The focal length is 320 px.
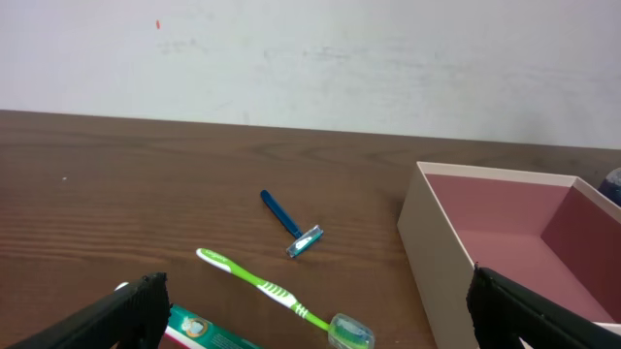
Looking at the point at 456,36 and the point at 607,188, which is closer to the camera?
the point at 607,188

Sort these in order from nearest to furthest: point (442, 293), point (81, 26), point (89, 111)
point (442, 293) → point (81, 26) → point (89, 111)

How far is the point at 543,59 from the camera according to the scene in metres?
0.579

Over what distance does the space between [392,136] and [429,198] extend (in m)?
0.355

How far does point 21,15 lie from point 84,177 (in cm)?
30.7

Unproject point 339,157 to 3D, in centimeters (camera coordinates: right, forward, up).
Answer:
(4.3, 53.0, 3.0)

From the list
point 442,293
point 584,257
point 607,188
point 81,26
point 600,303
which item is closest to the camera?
point 442,293

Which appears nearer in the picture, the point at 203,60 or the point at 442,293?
the point at 442,293

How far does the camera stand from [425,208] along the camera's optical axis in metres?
0.304

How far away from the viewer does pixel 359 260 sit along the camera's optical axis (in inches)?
13.18

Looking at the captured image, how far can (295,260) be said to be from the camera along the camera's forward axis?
32.5 cm

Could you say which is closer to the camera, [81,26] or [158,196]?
[158,196]

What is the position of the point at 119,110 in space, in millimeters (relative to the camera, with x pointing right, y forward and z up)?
(-357, 576, 121)

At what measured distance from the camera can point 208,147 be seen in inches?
20.22

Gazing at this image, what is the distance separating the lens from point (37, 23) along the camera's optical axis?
19.45 inches

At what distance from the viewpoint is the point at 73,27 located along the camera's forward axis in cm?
49.9

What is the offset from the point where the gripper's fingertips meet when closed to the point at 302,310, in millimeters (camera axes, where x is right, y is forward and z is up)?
(-9, 172, -82)

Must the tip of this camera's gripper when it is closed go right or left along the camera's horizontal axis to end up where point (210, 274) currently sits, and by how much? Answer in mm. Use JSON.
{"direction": "left", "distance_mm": 97}

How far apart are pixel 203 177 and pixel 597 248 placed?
46.0 centimetres

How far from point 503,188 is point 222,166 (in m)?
0.371

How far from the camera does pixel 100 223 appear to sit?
340 mm

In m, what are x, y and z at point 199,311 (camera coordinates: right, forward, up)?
(-0.096, 0.265, -0.115)

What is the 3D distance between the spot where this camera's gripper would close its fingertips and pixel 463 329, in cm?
17.8

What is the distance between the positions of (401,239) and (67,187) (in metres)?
0.414

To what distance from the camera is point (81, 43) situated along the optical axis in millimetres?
512

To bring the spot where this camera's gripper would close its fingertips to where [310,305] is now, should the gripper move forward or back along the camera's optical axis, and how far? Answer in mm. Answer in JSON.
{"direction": "forward", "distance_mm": 185}

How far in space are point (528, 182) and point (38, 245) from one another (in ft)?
1.704
